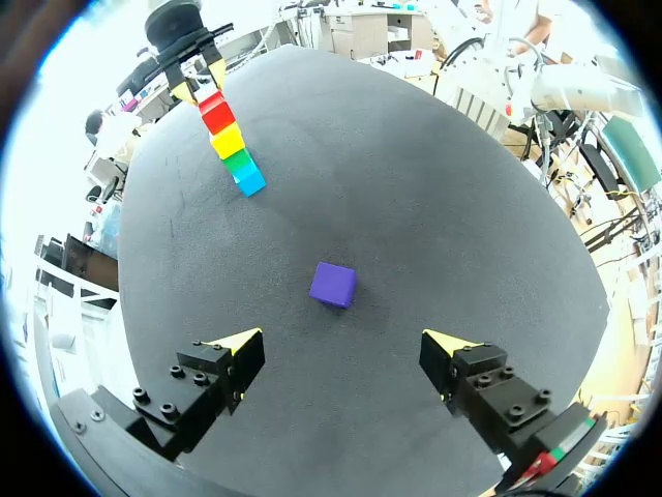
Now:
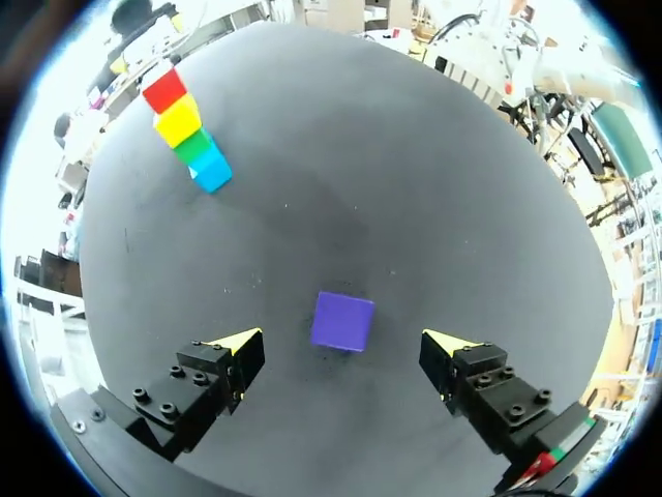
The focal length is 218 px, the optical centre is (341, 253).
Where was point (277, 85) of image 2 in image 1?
[302, 111]
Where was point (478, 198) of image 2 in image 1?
[460, 204]
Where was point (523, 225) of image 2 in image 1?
[504, 227]
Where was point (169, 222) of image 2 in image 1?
[211, 217]
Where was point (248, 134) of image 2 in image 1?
[279, 152]
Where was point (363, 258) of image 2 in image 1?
[361, 247]
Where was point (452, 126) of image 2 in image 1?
[444, 146]
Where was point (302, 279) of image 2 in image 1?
[315, 261]
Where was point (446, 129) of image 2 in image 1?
[438, 149]
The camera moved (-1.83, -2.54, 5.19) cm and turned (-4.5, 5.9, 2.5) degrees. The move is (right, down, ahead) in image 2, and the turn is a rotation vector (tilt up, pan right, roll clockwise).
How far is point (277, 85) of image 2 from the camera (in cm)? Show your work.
Match in image 1: (302, 111)
Lens distortion: too large to triangulate
Depth ≈ 22.0 cm
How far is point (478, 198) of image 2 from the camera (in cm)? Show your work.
Match in image 1: (460, 204)
Lens distortion: too large to triangulate
Depth ≈ 16.5 cm
